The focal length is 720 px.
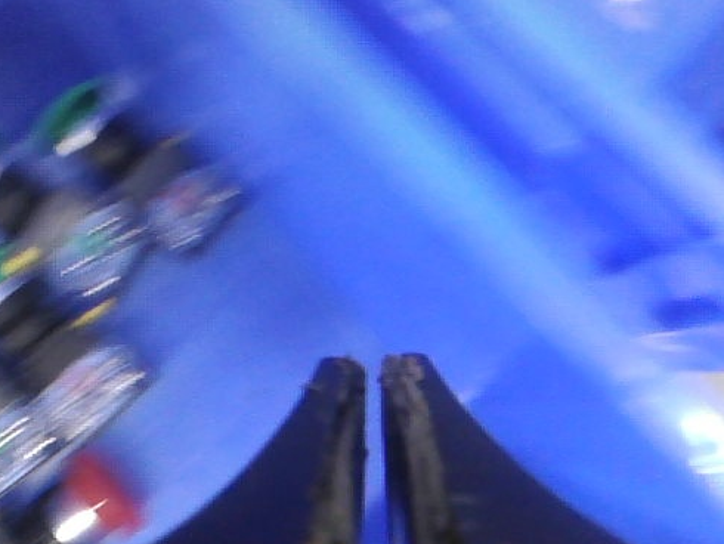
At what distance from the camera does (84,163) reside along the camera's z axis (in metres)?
0.289

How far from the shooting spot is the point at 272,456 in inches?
3.48

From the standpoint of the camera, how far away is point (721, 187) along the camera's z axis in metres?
0.192

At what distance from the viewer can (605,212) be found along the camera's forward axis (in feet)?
0.748

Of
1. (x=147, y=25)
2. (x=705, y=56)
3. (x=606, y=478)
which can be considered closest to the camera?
(x=606, y=478)

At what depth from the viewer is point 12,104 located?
0.310 m

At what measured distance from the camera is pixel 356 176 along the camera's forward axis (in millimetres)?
211

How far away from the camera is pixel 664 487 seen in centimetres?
19.3

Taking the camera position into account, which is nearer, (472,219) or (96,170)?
(472,219)

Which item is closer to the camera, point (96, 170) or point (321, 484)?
point (321, 484)

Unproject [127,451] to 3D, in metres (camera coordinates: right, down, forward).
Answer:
(-0.092, 0.071, 0.292)

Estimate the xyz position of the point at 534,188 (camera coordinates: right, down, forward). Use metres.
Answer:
(0.058, -0.028, 0.243)

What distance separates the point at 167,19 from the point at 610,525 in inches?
8.57

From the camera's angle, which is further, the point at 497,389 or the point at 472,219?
the point at 497,389

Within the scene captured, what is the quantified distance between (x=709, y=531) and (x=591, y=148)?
106 mm

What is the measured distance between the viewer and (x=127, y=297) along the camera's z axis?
29.5 centimetres

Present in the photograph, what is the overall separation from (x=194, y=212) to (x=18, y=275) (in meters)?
0.068

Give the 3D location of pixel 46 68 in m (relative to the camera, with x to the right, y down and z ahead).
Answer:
(-0.138, -0.089, 0.318)

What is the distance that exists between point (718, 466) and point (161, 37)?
0.208 metres

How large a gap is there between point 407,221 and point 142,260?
0.132m

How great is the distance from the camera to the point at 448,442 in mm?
88

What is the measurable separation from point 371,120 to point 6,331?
0.171 metres

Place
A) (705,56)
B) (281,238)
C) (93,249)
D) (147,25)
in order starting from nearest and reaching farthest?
(147,25), (93,249), (281,238), (705,56)
